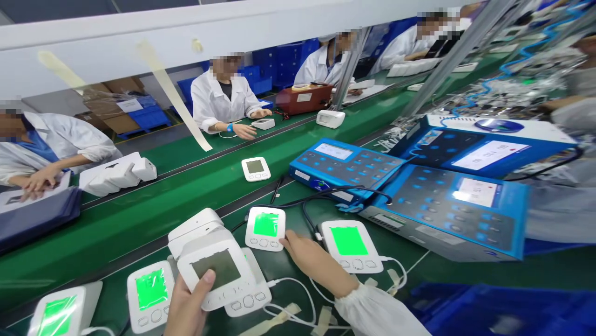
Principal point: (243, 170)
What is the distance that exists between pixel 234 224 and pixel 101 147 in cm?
103.2

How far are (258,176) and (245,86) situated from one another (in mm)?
816

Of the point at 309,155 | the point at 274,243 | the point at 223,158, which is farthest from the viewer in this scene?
the point at 223,158

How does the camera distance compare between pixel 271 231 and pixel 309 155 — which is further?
pixel 309 155

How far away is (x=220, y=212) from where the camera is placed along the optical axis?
47.3cm

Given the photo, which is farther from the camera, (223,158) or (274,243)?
(223,158)

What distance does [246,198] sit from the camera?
0.498 meters

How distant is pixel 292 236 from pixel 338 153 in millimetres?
344

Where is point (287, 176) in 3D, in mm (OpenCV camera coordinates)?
(159, 30, 543)

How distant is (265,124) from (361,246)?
2.536 feet

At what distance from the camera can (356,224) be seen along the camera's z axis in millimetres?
351

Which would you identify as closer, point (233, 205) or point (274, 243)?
point (274, 243)

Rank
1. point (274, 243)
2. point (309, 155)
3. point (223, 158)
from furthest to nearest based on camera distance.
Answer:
point (223, 158)
point (309, 155)
point (274, 243)

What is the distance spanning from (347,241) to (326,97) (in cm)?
99.4

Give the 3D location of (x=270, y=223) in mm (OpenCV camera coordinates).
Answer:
(68, 182, 384)

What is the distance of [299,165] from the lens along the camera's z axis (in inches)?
18.47

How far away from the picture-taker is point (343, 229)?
0.346m

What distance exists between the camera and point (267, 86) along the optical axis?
3404mm

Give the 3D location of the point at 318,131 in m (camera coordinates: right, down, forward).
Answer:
(0.417, -0.286, 0.832)

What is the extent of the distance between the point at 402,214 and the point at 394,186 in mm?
102

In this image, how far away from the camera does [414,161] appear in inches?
16.32

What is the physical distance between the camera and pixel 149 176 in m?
0.627

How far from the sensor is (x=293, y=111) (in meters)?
0.971
